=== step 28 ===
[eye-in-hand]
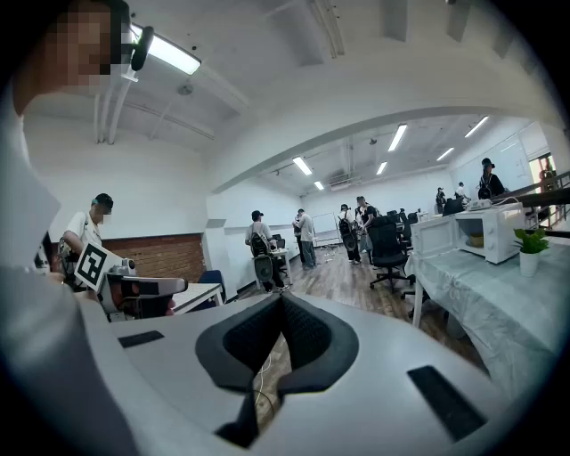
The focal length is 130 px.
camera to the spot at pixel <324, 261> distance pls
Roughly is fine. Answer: 14 ft
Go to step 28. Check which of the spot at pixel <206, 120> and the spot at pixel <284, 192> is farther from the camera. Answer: the spot at pixel <284, 192>
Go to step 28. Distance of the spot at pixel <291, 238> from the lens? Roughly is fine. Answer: 18 ft
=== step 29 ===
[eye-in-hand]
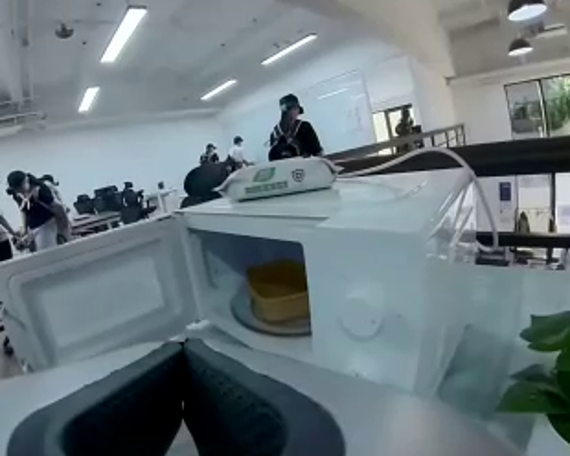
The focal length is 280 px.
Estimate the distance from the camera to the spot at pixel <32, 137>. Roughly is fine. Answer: 12 ft
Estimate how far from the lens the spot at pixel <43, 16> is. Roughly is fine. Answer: 6 ft
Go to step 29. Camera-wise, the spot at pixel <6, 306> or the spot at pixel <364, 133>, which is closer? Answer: the spot at pixel <6, 306>
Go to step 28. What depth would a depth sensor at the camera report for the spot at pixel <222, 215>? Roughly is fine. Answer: 8 ft
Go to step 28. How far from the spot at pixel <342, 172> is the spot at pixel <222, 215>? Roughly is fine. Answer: 18 ft
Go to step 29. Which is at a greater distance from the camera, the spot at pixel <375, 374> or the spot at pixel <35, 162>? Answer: the spot at pixel <35, 162>
